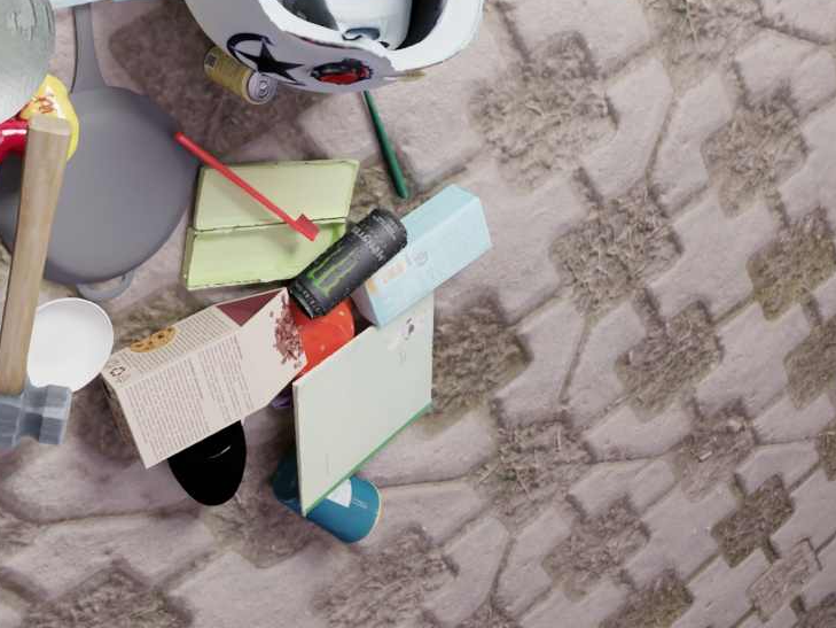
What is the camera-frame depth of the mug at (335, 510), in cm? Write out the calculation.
Edge pixels: (279, 465), (376, 523)
Actual span across the view ≈ 13.4 cm
Span in pixels = √((376 − 279)² + (523 − 465)²) = 113 px
Focal length ≈ 1050 px
Distance from the camera = focal length × actual span ÷ span in pixels = 1050 × 13.4 ÷ 113 = 124.5 cm
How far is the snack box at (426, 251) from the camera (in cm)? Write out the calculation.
Edge pixels: (353, 300), (481, 206)
Actual span across the view ≈ 18.0 cm
Span in pixels = √((481 − 353)² + (300 − 206)²) = 159 px
Distance from the camera = focal length × actual span ÷ span in pixels = 1050 × 18.0 ÷ 159 = 118.9 cm
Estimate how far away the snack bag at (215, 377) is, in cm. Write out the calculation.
Edge pixels: (115, 418), (298, 330)
Actual span across the view ≈ 20.6 cm
Span in pixels = √((298 − 115)² + (418 − 330)²) = 203 px
Distance from the camera = focal length × actual span ÷ span in pixels = 1050 × 20.6 ÷ 203 = 106.6 cm
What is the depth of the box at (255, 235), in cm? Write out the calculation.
Edge pixels: (187, 228), (346, 228)
Actual span across the view ≈ 16.3 cm
Span in pixels = 346 − 187 = 159 px
Distance from the camera = focal length × actual span ÷ span in pixels = 1050 × 16.3 ÷ 159 = 107.6 cm
